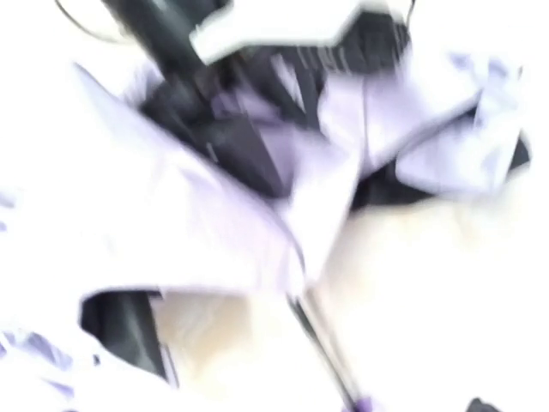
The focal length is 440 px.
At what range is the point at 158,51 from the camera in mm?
208

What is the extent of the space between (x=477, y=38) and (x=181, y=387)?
42.4cm

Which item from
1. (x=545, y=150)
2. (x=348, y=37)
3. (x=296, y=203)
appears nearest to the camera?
(x=348, y=37)

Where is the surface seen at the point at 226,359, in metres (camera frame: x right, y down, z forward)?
(-0.030, 0.103, 0.284)

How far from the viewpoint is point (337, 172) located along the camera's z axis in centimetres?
26.7

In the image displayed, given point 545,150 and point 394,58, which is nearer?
point 394,58

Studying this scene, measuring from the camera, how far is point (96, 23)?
347 mm

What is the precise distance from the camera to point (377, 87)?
295mm

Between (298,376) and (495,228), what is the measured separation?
20.7cm

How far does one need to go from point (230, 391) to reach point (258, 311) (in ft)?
0.19

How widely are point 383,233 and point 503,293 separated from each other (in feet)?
0.39

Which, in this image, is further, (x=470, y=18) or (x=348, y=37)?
(x=470, y=18)

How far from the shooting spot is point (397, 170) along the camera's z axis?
32.6cm

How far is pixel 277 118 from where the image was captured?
0.850ft

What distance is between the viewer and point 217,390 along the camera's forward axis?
27.7cm

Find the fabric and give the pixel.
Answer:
(223, 227)

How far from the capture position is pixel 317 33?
0.548 ft

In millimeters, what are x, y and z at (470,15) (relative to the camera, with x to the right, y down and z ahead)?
(214, -204, 420)
